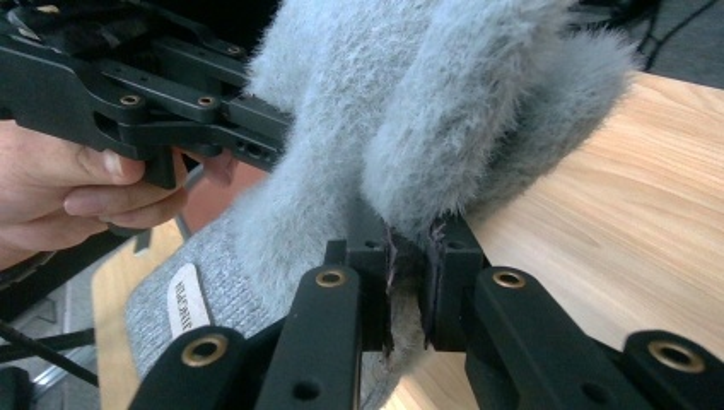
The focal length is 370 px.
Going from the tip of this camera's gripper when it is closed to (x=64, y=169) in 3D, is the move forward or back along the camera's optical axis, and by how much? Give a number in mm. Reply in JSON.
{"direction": "forward", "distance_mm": 38}

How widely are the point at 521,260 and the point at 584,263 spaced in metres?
0.043

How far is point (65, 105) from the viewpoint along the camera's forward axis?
0.125 m

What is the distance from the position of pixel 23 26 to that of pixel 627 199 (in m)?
0.365

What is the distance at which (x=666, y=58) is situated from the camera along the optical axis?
4.104 ft

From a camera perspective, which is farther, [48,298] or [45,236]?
[48,298]

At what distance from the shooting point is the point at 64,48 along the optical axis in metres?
0.127

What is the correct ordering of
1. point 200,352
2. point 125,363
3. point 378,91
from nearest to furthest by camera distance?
1. point 200,352
2. point 378,91
3. point 125,363

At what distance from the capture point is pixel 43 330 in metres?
1.294

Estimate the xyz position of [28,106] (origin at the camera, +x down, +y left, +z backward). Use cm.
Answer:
(-3.4, 11.7, -12.9)

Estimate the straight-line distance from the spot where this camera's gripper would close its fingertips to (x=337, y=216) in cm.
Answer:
1.9

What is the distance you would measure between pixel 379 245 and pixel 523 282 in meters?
0.029

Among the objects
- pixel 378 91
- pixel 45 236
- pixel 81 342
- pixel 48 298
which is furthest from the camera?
pixel 48 298

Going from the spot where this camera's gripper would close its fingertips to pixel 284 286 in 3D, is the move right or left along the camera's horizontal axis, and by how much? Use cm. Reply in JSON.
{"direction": "left", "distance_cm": 3.6}

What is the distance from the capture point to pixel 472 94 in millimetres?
93

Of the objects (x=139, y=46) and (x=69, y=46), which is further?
(x=139, y=46)

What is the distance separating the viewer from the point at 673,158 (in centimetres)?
29.6

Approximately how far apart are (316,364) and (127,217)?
0.566ft

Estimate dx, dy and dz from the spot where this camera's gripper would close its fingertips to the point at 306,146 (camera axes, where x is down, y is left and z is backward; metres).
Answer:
(-0.025, 0.026, -0.004)

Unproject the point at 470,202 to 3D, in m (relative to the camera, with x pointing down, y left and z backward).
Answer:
(-0.001, -0.030, -0.102)

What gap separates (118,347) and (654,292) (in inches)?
18.61

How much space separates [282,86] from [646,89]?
373 millimetres

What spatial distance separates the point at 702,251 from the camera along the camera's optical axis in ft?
0.813

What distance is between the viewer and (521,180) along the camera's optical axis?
0.114 m

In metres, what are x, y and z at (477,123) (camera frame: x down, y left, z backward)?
(-0.021, -0.030, -0.095)

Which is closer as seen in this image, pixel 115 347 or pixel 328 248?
pixel 328 248

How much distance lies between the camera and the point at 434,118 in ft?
0.316
